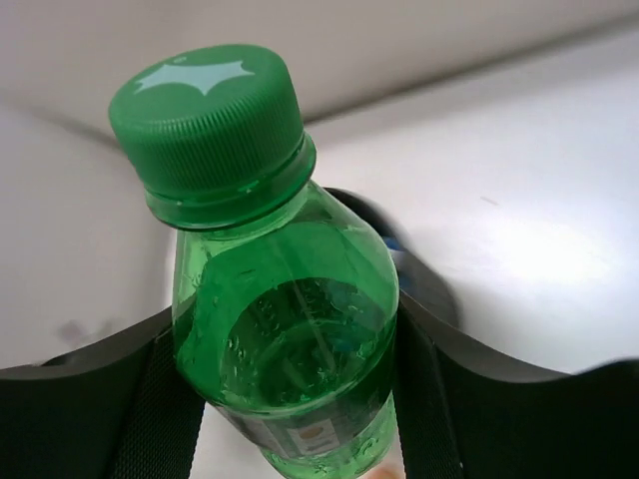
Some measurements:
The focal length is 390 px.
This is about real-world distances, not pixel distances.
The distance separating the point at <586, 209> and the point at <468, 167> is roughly seven inches.
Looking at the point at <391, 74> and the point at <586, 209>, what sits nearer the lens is the point at <586, 209>.
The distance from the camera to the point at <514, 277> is twenty inches.
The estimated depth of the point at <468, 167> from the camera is twenty-three inches.
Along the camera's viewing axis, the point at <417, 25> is twenty-one inches out.
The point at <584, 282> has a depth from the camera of nineteen inches.
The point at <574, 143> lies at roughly twenty inches from the camera.
